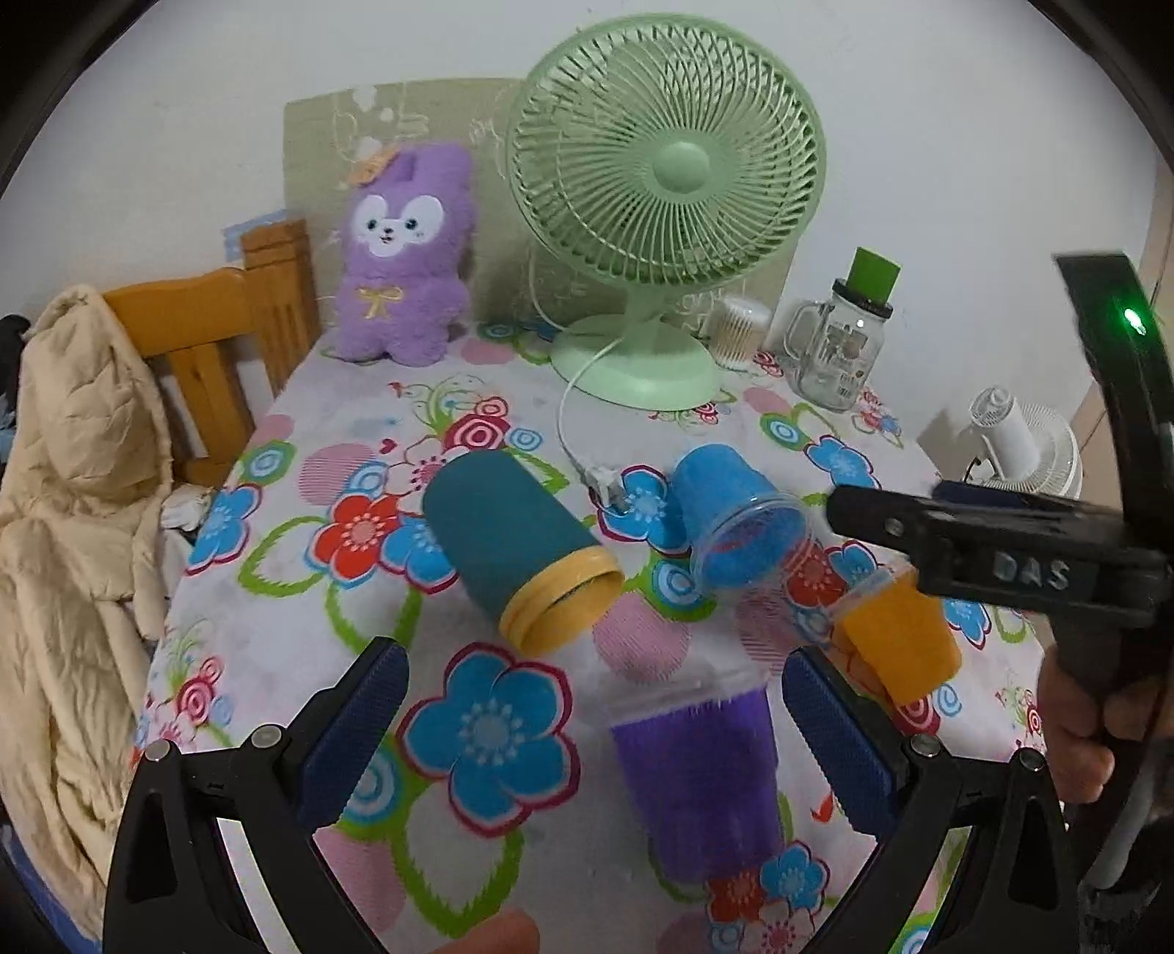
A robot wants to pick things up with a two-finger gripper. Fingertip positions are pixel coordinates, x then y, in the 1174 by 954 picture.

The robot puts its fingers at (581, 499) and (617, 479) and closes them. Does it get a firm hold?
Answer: Yes

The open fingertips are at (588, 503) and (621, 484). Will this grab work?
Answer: Yes

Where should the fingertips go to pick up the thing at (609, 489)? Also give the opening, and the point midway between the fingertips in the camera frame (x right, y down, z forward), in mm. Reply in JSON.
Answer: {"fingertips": [[579, 503], [624, 479]], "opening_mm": 42, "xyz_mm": [8, -14, 304]}

